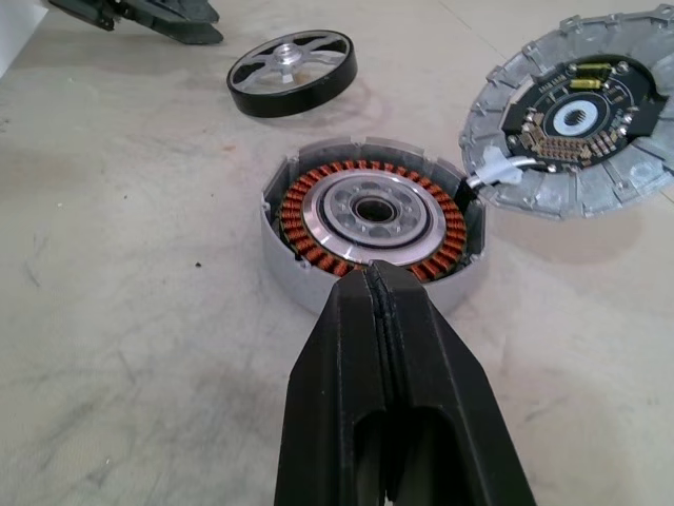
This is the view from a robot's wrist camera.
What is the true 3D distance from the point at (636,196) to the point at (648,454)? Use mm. 84 mm.
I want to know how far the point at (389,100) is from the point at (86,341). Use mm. 235 mm.
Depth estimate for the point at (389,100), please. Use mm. 289 mm.
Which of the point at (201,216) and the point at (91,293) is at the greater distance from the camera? The point at (201,216).
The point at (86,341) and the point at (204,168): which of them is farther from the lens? The point at (204,168).
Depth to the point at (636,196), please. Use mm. 138 mm.
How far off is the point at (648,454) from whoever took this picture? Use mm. 131 mm.
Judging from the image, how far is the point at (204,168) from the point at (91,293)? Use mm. 92 mm.
